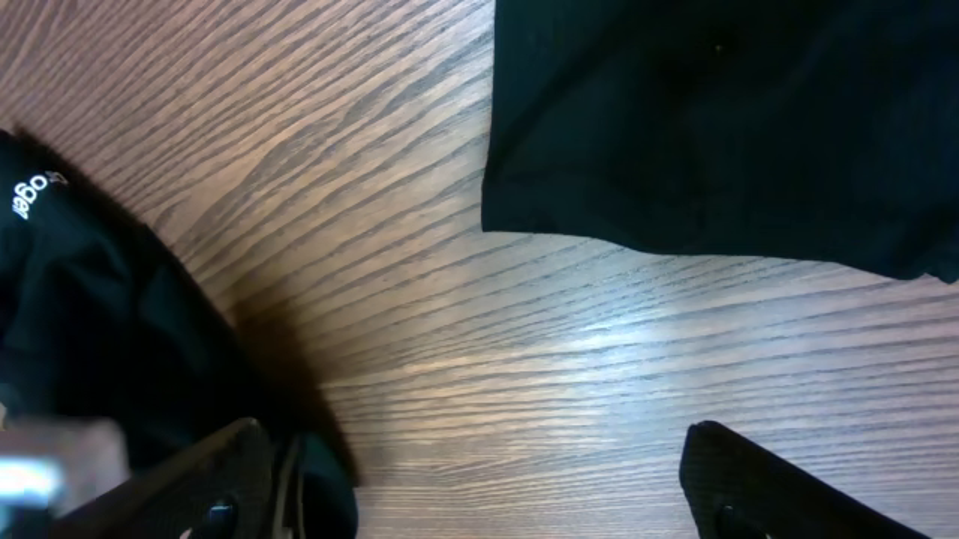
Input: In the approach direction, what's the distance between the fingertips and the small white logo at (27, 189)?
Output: 14.5 centimetres from the fingertips.
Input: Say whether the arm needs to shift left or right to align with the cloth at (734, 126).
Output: My answer: right.
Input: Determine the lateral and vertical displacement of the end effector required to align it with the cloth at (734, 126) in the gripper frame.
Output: It's 7.5 centimetres to the right and 5.0 centimetres up.
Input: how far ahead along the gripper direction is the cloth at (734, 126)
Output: 7.3 centimetres more.
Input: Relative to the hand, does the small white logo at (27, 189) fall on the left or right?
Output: For the small white logo at (27, 189), it's left.
